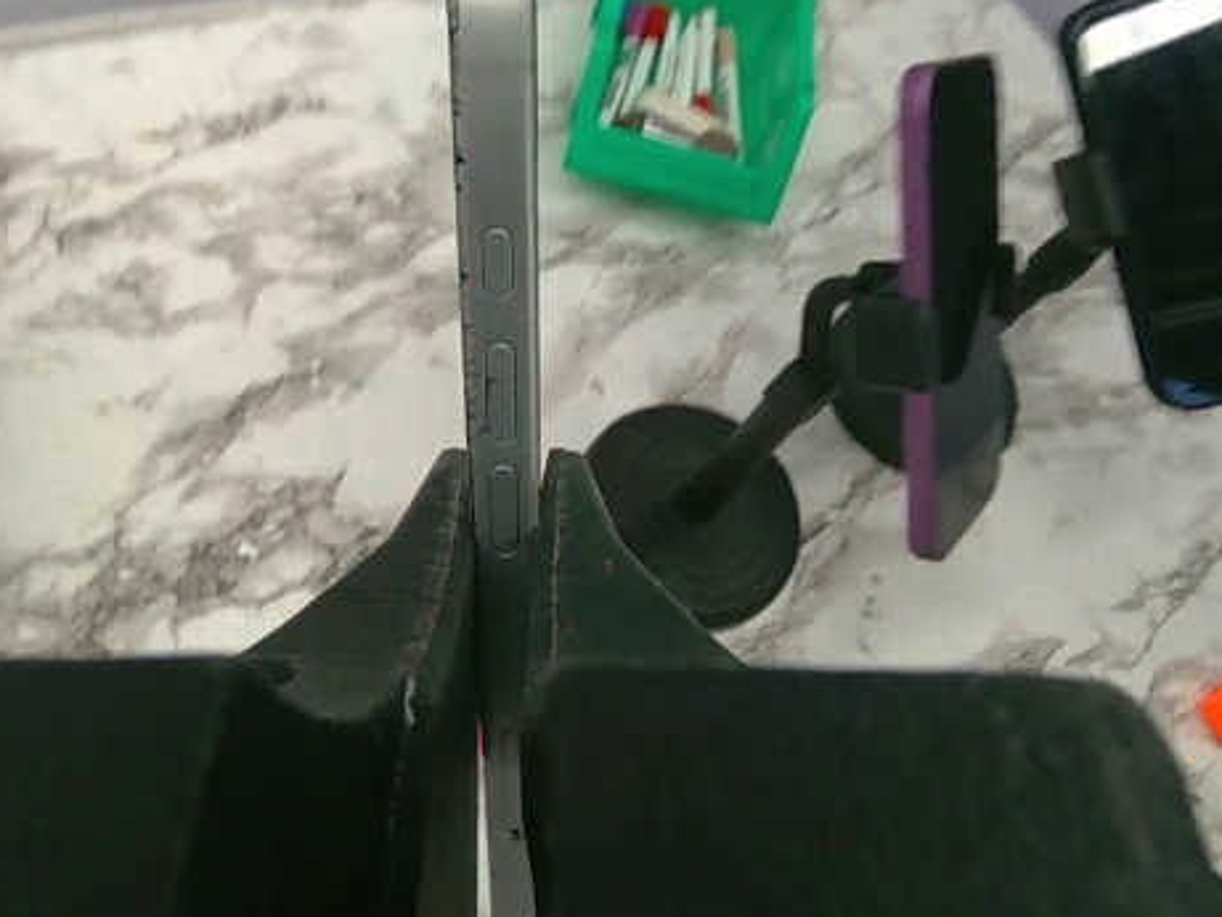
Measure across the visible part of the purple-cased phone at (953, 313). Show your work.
Real size ≈ 14.3 cm
Endpoints: (949, 62), (957, 539)
Size in the image = sqrt((957 - 949)^2 + (539 - 62)^2) = 477 px
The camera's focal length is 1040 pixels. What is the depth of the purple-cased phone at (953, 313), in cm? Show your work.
Depth = focal length * real size / size in the image = 1040 * 14.3 / 477 = 31.2 cm
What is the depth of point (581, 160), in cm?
55.6
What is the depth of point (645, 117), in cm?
58.8
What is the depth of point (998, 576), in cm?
52.6
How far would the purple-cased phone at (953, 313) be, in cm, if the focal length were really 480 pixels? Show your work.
Depth = focal length * real size / size in the image = 480 * 14.3 / 477 = 14.4 cm
